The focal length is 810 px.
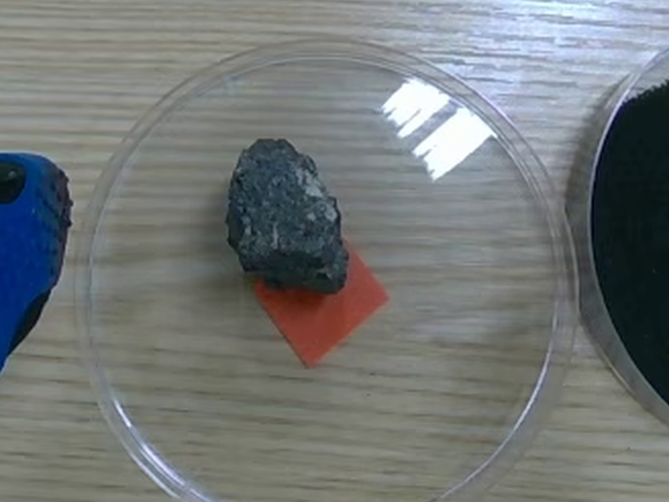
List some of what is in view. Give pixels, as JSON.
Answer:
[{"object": "clear round petri dish", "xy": [449, 396]}]

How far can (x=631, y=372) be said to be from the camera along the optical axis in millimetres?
164

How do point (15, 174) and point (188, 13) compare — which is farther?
point (188, 13)

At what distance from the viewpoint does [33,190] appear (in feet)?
0.333

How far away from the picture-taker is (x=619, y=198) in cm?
16.5

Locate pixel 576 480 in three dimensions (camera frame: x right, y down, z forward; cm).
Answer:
(4.7, 4.5, 16.3)

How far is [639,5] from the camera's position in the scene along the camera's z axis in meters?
0.170

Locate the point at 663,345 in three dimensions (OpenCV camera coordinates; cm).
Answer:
(6.5, 1.8, 16.3)

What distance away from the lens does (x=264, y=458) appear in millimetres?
157

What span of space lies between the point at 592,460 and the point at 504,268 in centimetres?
4.1

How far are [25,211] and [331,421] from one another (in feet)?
0.263

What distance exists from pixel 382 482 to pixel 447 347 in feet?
0.094

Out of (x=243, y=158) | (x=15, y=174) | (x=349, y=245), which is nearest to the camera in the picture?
(x=15, y=174)

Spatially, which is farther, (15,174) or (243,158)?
(243,158)

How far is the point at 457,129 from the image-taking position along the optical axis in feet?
0.539

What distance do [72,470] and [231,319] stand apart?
1.62 inches

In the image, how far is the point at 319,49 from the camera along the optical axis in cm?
16.2

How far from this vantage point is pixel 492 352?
0.162 metres
